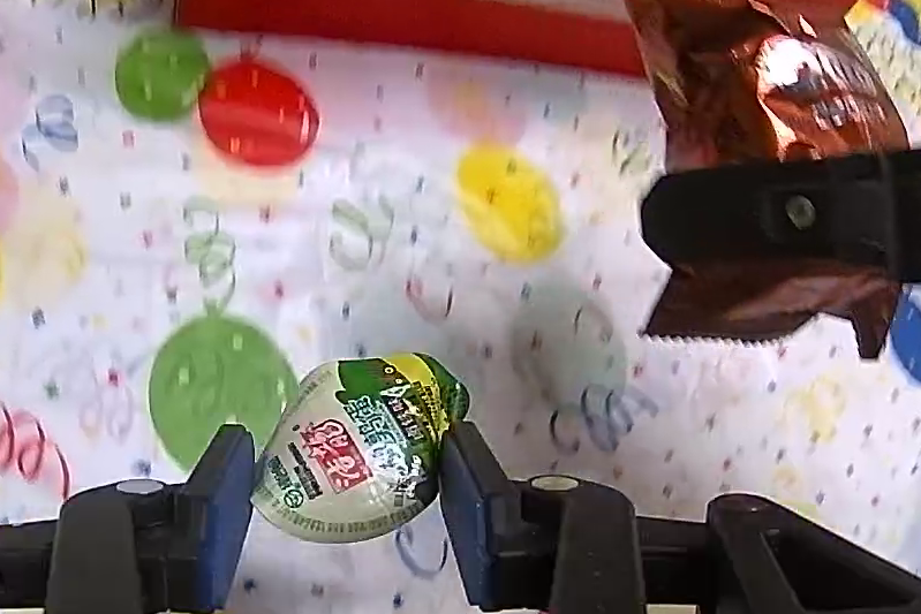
**Question:** In a depth map coloured red for near and blue for far, would the balloon-print worktop at <10, 280> be redder than the small green-and-white jelly cup at <362, 453>?
[A] yes
[B] no
**Answer:** B

**Question:** Along the image's horizontal, which way should someone push the small green-and-white jelly cup at <362, 453> to move it toward the balloon-print worktop at <10, 280>, left or right?
[A] right
[B] left
**Answer:** B

**Question:** Consider two statements: the small green-and-white jelly cup at <362, 453> is to the right of the balloon-print worktop at <10, 280>, and the small green-and-white jelly cup at <362, 453> is to the left of the balloon-print worktop at <10, 280>. Which statement holds, the first claim or the second claim?
[A] the second claim
[B] the first claim
**Answer:** B

